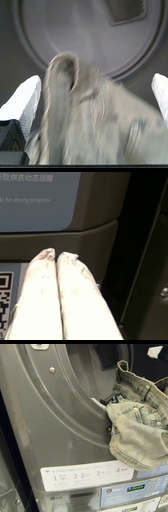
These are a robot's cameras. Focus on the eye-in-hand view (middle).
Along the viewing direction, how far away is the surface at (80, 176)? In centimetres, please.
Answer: About 22.0 cm from the camera.
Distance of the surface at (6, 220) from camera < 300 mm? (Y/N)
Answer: Y
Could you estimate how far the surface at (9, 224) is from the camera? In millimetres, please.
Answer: Maybe 214 mm.
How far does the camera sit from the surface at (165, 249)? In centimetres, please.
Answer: Approximately 31.3 cm.
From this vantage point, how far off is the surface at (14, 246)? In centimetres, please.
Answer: Roughly 22.4 cm.
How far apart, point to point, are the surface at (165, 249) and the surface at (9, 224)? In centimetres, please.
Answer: Somewhere around 15.3 cm.
